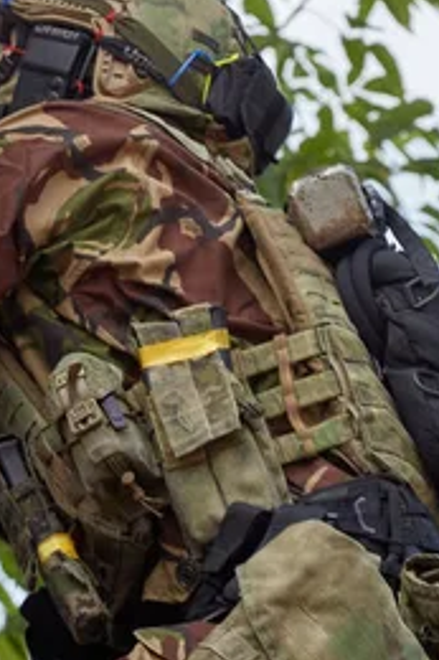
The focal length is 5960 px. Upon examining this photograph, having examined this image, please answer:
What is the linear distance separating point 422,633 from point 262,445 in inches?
21.8

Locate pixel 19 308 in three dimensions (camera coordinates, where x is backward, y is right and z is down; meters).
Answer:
(-9.32, -0.31, -0.03)

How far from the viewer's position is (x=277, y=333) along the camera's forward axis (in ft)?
30.6

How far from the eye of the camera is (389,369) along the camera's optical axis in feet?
31.0

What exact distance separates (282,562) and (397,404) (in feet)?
4.26

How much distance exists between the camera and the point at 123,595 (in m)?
9.15

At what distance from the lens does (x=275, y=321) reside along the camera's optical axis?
9.37 meters

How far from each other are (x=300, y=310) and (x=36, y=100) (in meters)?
0.76

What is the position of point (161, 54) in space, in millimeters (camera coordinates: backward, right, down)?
(-9900, -97, -458)

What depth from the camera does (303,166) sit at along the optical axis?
14.0 metres

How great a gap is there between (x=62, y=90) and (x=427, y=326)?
80cm

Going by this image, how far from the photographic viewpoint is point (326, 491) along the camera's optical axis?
889cm

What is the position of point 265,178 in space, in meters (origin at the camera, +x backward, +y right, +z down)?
(-13.81, 0.11, -0.35)

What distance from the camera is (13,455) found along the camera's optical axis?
30.5ft

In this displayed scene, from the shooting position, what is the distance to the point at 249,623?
8039 mm

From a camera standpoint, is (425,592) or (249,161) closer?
(425,592)

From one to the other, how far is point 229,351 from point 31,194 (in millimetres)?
391

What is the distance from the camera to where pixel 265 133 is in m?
10.2

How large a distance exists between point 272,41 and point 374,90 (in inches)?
15.2
